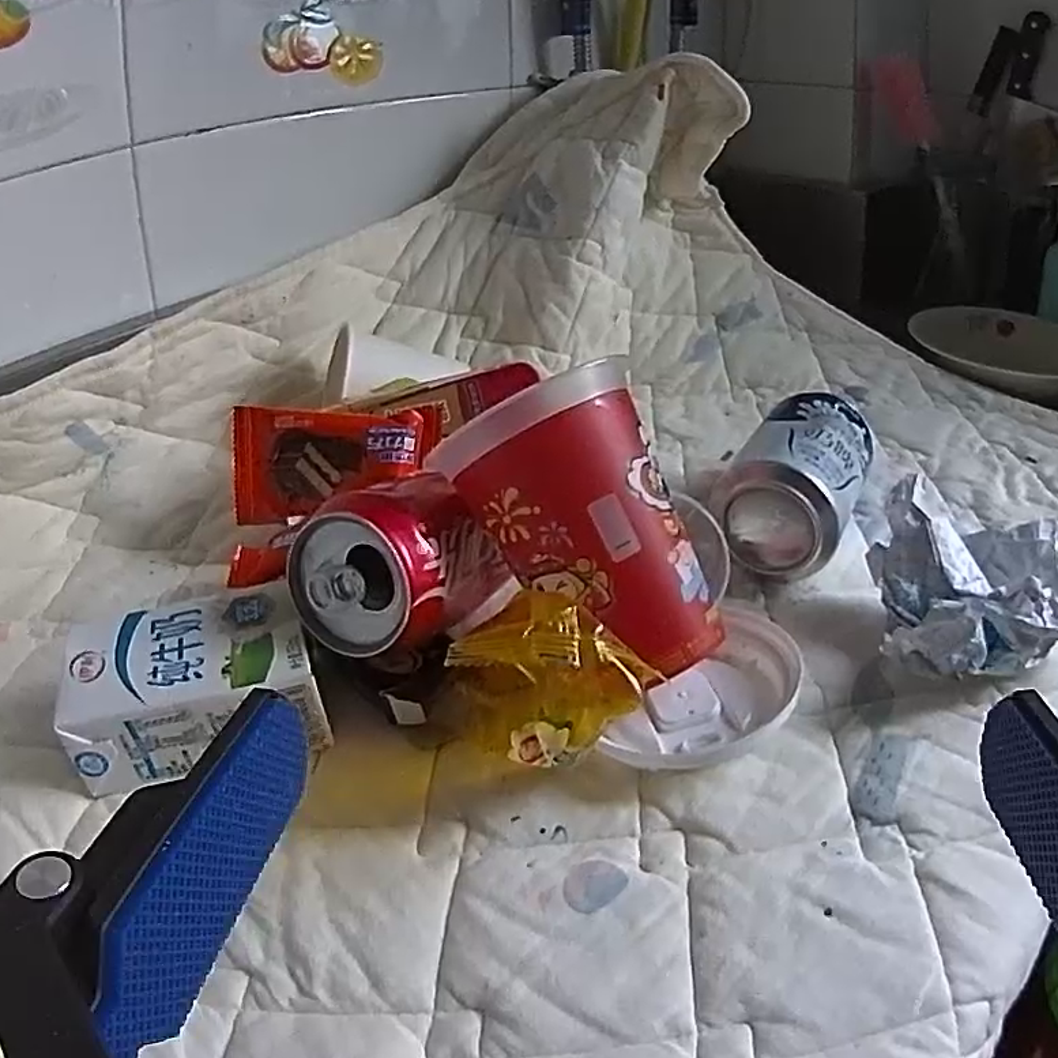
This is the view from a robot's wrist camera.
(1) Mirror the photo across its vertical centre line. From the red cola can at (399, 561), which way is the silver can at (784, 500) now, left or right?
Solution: left
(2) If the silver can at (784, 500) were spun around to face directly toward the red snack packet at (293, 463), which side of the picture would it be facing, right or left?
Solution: left
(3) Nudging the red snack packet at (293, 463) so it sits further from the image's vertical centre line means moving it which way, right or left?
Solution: left
